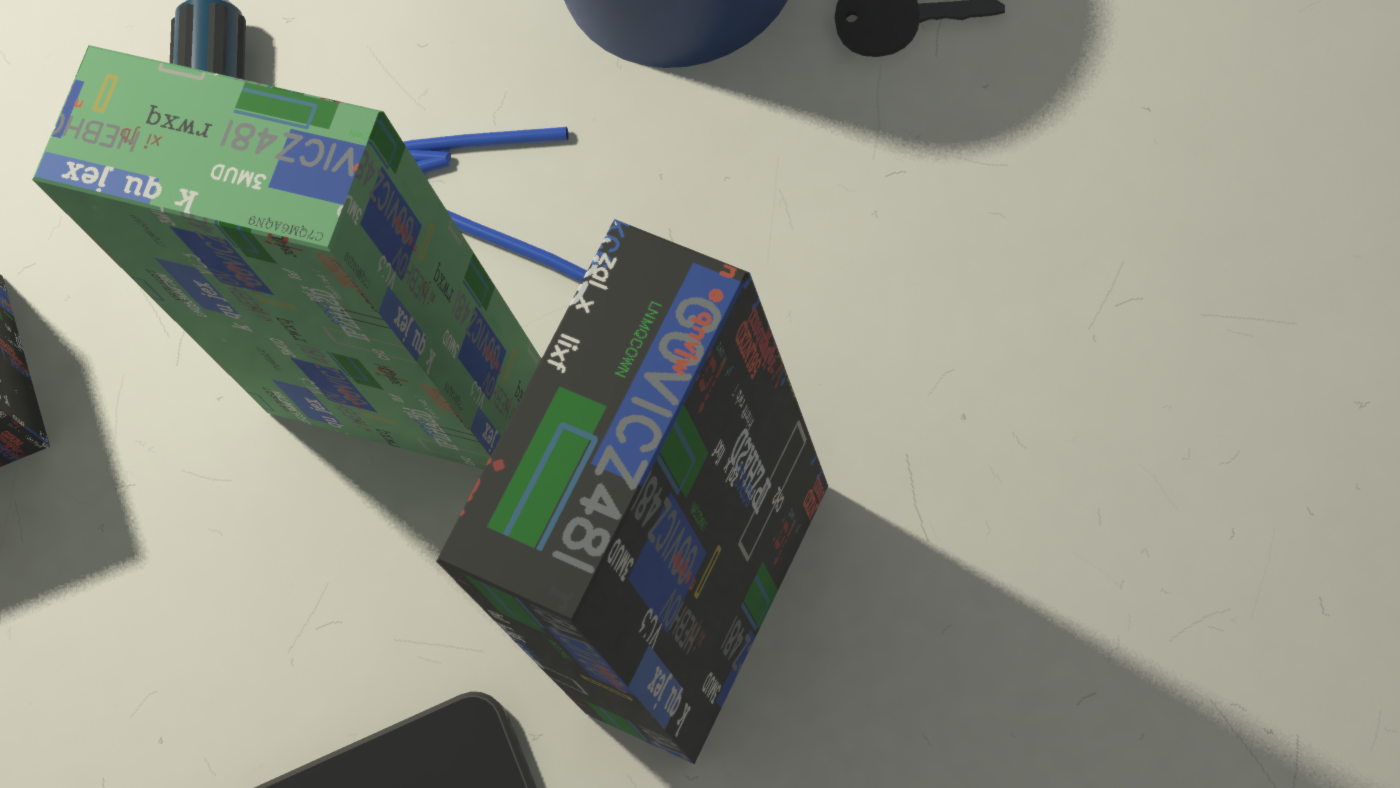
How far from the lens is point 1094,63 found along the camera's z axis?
2.459 ft

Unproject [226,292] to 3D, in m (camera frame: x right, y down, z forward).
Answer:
(-0.125, -0.027, 0.633)

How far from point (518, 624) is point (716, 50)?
0.251m

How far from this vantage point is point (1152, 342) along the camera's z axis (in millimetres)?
716

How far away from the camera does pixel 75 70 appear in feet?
2.652

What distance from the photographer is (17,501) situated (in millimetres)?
759

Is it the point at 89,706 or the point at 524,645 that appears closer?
the point at 524,645

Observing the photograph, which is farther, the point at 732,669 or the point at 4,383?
the point at 4,383

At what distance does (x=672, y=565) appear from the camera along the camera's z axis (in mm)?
594

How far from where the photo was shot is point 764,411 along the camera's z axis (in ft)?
2.028

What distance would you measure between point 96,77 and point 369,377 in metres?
0.121

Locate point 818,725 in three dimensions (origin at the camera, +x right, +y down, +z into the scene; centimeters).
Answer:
(3.4, 9.6, 69.4)

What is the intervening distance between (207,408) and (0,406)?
0.064m

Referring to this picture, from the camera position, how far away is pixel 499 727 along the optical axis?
70.0 cm

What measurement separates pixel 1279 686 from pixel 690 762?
16.9 cm

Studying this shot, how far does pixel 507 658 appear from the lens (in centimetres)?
71.6

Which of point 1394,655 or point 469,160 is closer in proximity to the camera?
point 1394,655
